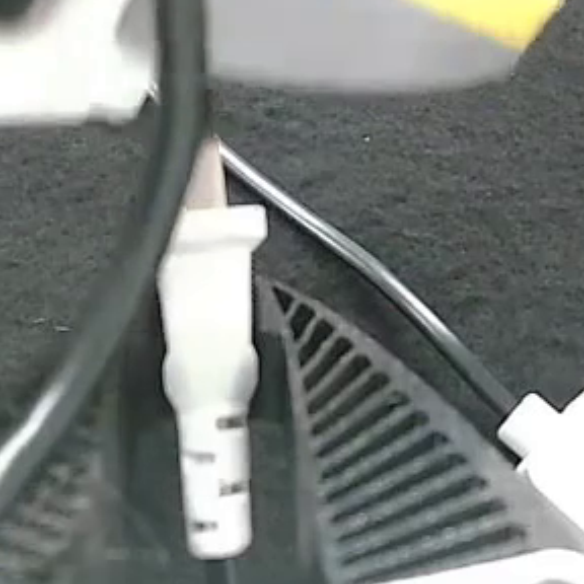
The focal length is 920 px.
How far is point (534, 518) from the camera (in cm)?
8.6
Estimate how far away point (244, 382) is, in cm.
11.8
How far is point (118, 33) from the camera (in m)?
0.077
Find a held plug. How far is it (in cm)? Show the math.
Location: (207, 366)
Edge pixels: (165, 344), (254, 349)
Apparent span = sqrt((254 - 165)**2 + (349 - 344)**2) = 89 px
True span ~ 1.1 cm
Distance = focal length * true span / apparent span = 920 * 1.1 / 89 = 11.4 cm
